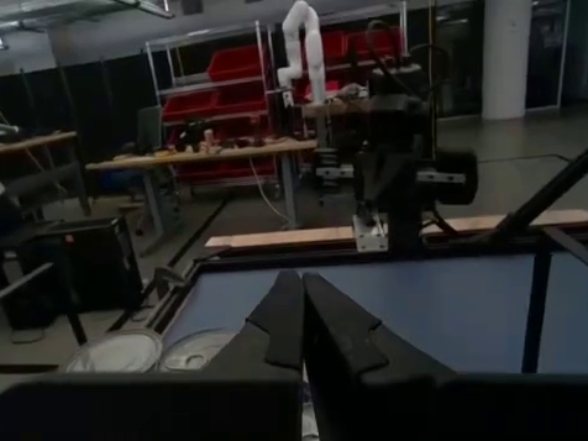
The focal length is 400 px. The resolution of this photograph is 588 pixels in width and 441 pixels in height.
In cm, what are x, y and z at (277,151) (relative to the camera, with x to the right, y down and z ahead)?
(-11.9, -47.2, 274.0)

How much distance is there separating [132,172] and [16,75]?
5.914 ft

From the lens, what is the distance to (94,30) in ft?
14.083

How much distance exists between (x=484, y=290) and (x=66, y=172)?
383.5 centimetres

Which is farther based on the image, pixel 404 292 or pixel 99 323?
pixel 99 323

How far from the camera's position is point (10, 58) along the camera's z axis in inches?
169.17

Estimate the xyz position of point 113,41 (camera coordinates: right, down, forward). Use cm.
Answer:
(-202.3, -199.9, 434.0)

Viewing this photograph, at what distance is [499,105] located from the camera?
16.599ft

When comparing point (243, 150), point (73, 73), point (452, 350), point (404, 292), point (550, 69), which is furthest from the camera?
point (550, 69)

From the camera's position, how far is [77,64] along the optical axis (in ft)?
13.330

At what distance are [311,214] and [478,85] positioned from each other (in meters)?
3.188

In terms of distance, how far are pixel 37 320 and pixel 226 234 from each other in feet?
4.831

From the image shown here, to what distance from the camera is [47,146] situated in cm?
346.6

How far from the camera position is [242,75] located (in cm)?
374.7

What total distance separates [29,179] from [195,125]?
1.554 m

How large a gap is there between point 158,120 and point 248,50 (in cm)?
107.1

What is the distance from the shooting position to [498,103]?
5.049 metres

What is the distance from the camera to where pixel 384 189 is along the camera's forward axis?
0.443 m

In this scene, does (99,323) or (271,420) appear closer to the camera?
(271,420)

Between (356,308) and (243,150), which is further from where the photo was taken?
(243,150)

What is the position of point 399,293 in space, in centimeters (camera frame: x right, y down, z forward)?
(15.1, 10.5, 58.5)

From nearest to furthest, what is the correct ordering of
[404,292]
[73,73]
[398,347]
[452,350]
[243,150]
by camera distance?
[398,347]
[452,350]
[404,292]
[243,150]
[73,73]

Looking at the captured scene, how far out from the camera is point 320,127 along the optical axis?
2.661 m
